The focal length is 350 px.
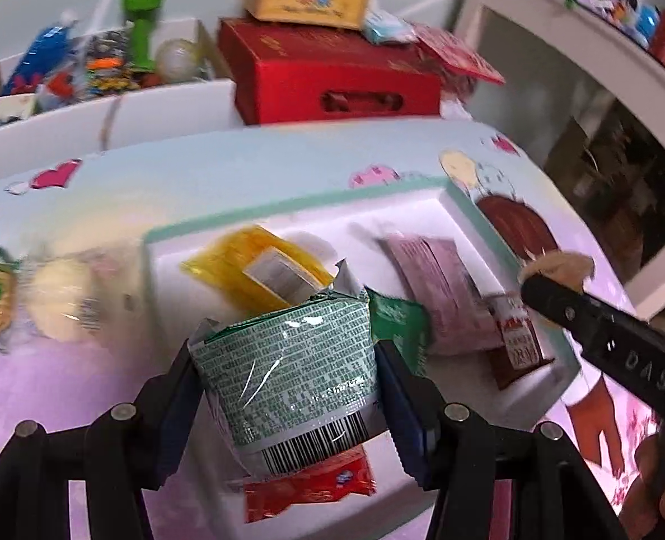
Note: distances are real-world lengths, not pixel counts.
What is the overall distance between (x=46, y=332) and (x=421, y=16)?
908 millimetres

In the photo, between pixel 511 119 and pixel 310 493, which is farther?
pixel 511 119

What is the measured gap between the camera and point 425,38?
53.5 cm

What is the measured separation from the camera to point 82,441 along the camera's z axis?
0.06 meters

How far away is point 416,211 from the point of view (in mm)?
332

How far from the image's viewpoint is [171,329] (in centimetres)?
20.4

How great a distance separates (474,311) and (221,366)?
188mm

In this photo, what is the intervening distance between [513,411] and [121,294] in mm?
307

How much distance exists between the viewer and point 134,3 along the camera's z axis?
353mm

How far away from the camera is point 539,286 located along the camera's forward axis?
0.510ft

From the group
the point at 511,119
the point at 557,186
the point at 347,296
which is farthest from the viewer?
the point at 557,186

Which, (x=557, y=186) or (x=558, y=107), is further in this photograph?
(x=557, y=186)

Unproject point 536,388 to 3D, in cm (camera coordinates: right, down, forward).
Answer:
(17.7, 10.1, 24.5)

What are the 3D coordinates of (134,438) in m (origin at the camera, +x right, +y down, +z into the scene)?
(-0.047, 0.042, 0.067)

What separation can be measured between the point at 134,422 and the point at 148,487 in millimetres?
17

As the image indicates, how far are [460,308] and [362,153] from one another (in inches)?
8.56

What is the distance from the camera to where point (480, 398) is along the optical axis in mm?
230

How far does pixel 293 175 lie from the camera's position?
321mm

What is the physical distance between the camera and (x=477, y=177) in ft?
1.26

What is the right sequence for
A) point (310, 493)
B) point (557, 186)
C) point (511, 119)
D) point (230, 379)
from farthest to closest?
1. point (557, 186)
2. point (511, 119)
3. point (310, 493)
4. point (230, 379)

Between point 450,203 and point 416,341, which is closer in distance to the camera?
point 416,341

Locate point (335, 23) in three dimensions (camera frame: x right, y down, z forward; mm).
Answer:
(20, -439, 504)

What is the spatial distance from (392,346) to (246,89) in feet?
1.40
